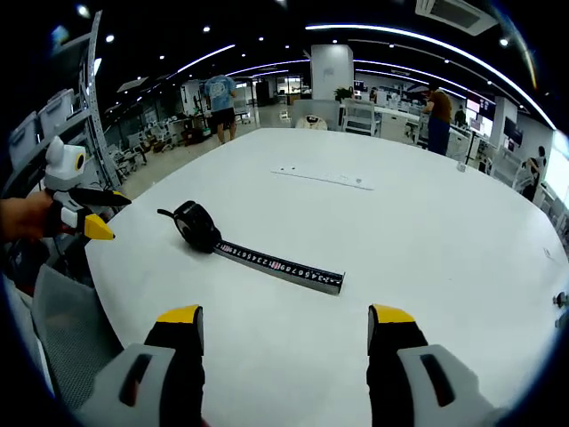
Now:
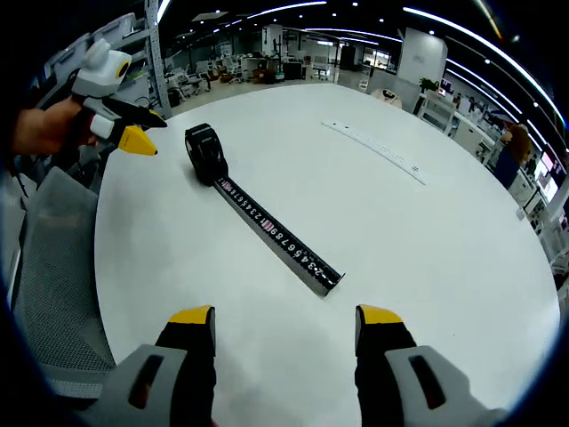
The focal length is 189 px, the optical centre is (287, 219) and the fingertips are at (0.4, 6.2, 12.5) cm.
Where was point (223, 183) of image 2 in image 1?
[222, 247]
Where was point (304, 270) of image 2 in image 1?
[318, 283]
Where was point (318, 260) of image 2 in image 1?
[323, 272]
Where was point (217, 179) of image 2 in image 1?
[215, 245]
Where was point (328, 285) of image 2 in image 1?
[338, 284]
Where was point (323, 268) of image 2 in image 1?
[328, 276]
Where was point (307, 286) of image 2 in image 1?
[322, 292]
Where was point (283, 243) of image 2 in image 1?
[293, 272]
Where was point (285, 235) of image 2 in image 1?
[292, 266]
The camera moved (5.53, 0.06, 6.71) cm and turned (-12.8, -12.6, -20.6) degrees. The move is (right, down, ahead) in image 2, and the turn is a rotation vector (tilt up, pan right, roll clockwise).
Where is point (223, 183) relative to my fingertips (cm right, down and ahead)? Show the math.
Match in image 1: (222, 247)
Lens distortion: small
Corrected for the turn = (222, 247) rotated by (12.8, 12.6, 20.6) degrees = (267, 189)
Parallax in x = 267 - 223 = 44 px
Pixels from centre = 267 - 287 = -20 px
Depth = (focal length × move right - pixels from centre × move ahead) / parallax = (189 × 5.53 - (-20) × 6.71) / 44 = (1045.17 - (-134.2)) / 44 = 1179.37 / 44 = 26.8 cm
Right of the camera ≈ -9.6 cm
Down from the camera ≈ -5.4 cm
Offset = (right, down, depth) - fingertips = (-9.6, -5.4, 26.8) - (0.4, 6.2, 12.5) = (-10.0, -11.6, 14.3) cm
Between the fingers? no
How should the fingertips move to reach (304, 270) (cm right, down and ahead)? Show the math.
Match in image 1: (318, 283)
Lens distortion: small
Corrected for the turn = (318, 283) rotated by (12.8, 12.6, 20.6) degrees = (342, 255)
Parallax in x = 342 - 304 = 38 px
Pixels from centre = 342 - 287 = 55 px
Depth = (focal length × move right - pixels from centre × move ahead) / parallax = (189 × 5.53 - 55 × 6.71) / 38 = (1045.17 - 369.05) / 38 = 676.12 / 38 = 17.8 cm
Right of the camera ≈ 1.6 cm
Down from the camera ≈ 5.0 cm
Offset = (right, down, depth) - fingertips = (1.6, 5.0, 17.8) - (0.4, 6.2, 12.5) = (1.2, -1.2, 5.3) cm
Between the fingers? no
